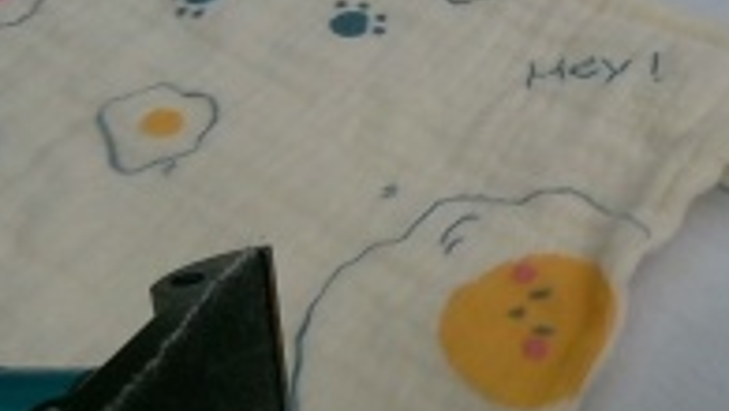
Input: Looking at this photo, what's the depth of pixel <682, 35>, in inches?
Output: That's 7.5 inches.
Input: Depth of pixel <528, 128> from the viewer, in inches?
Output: Around 7.2 inches.
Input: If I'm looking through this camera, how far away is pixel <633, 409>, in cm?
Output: Pixel <633, 409> sits about 13.7 centimeters away.
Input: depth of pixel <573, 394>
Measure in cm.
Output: 14.1 centimeters, roughly.
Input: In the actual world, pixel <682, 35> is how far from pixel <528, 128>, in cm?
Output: It's about 4.7 centimeters.
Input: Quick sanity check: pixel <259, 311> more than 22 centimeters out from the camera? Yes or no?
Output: No
